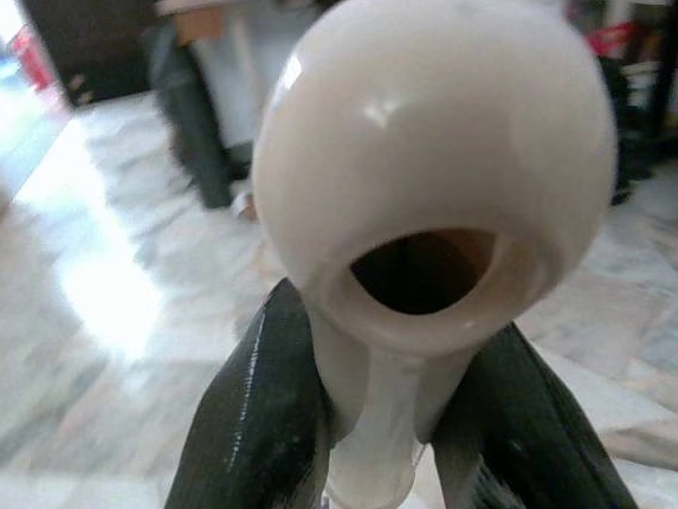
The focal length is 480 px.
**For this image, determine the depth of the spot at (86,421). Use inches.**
Estimated at 39 inches.

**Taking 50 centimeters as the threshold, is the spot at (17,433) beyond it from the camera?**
yep

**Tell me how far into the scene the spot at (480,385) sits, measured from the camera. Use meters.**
The spot at (480,385) sits about 0.06 meters away.

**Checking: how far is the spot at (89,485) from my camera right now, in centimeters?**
About 88 centimeters from the camera.

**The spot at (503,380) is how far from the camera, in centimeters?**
Roughly 6 centimeters from the viewpoint.

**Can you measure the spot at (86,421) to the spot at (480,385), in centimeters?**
I'd say 113 centimeters.

